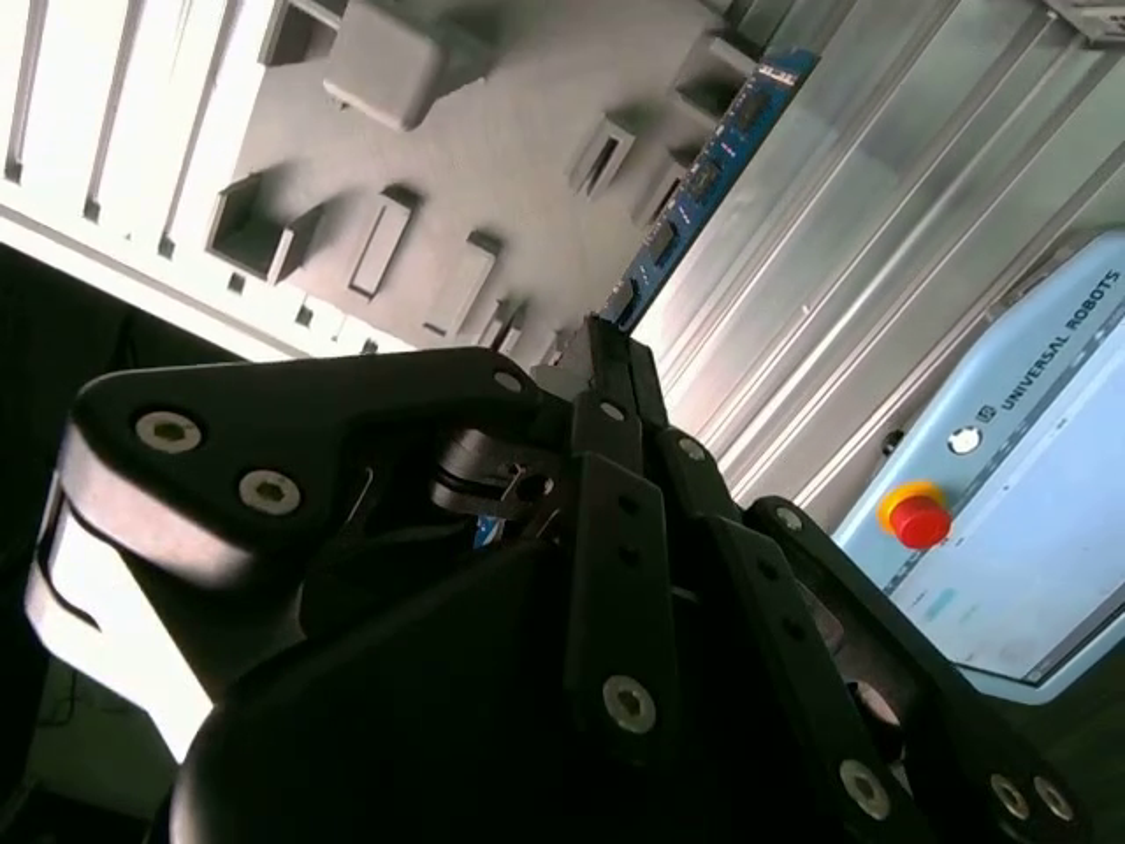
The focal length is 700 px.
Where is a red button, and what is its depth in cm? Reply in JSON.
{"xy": [920, 519], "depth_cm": 37.4}
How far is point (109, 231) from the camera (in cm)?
37.1
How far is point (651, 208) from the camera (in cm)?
32.6
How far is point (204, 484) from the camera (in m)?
0.071
